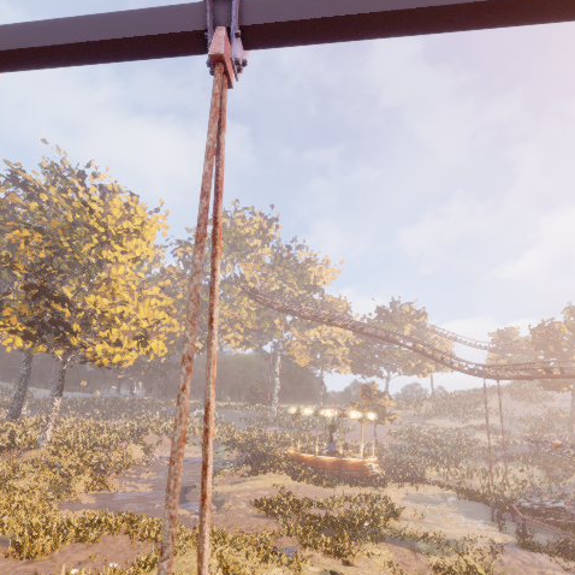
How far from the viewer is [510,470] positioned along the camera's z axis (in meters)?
38.0

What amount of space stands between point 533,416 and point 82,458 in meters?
60.1

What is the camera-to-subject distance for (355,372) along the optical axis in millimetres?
71956

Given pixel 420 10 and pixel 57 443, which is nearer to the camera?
pixel 420 10

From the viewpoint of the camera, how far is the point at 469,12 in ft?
4.17

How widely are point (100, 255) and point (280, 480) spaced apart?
65.2 feet

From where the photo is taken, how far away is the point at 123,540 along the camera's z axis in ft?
40.5

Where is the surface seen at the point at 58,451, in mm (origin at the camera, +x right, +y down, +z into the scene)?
(-15013, 10760, 23766)

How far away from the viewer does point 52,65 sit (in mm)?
1481

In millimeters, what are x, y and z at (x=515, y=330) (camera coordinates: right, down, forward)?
(41047, 8007, 72561)

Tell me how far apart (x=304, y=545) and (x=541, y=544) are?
983 centimetres

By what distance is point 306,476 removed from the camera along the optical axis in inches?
1054

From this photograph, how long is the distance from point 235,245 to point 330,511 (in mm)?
59669

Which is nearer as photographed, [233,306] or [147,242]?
[147,242]

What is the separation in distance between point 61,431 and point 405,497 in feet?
100

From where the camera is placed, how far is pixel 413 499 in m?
24.0

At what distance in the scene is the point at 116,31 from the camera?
4.49 ft

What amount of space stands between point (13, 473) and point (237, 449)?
2234 cm

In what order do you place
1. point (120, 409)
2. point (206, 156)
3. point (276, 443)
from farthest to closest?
point (120, 409)
point (276, 443)
point (206, 156)

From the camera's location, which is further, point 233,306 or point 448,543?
point 233,306

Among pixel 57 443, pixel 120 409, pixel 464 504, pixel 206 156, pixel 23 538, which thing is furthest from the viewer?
pixel 120 409

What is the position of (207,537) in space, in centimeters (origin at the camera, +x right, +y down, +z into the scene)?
(-21, 66, 97)

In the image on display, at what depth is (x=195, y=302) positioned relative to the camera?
0.94m
